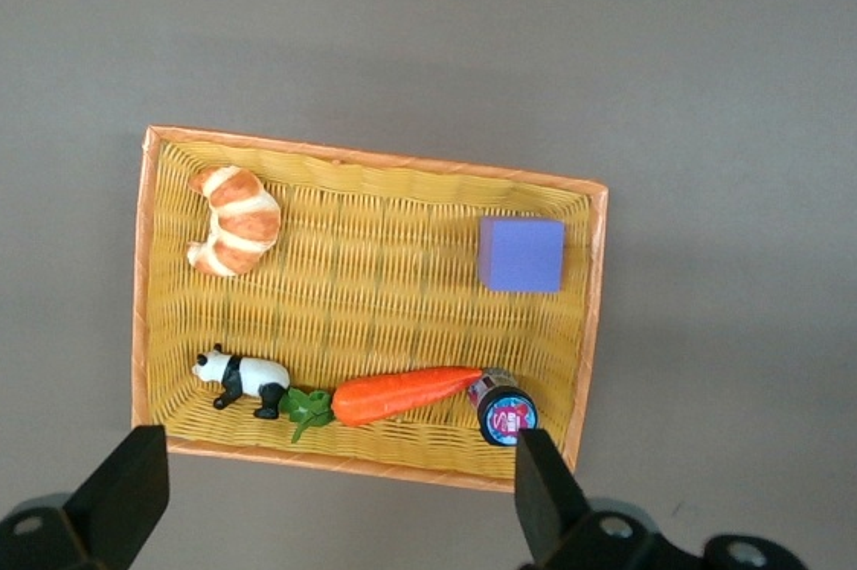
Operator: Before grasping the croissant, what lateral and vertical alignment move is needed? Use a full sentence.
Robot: Pointing the fingers straight at the croissant calls for a shift of 0.10 m to the left and 0.05 m up.
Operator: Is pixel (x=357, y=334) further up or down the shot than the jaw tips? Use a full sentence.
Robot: In the shot, pixel (x=357, y=334) appears further up.
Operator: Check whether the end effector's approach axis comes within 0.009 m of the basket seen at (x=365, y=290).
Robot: No.
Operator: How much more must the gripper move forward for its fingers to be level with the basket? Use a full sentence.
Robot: The along-axis distance from the fingertips to the basket works out to 0.40 m.
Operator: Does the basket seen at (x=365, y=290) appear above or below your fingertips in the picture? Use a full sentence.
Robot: The basket seen at (x=365, y=290) appears above the fingertips in the picture.
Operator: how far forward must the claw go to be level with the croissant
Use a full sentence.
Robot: The fingertips would come level with the croissant after a forward move of 0.35 m.
